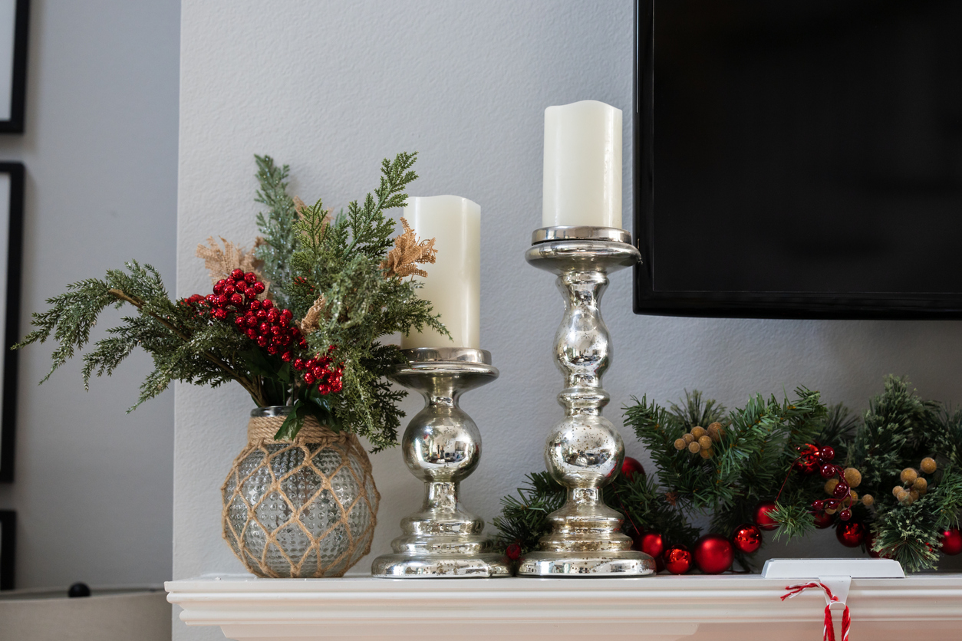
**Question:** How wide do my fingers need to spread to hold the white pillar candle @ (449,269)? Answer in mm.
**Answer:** 68 millimetres

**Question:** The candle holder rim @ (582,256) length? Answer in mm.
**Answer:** 116 millimetres

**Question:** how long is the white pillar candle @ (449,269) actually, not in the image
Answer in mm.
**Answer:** 154 millimetres

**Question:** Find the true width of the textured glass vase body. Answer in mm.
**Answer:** 153 millimetres

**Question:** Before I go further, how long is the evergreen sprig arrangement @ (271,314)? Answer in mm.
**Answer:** 401 millimetres

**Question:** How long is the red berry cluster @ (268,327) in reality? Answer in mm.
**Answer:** 157 millimetres

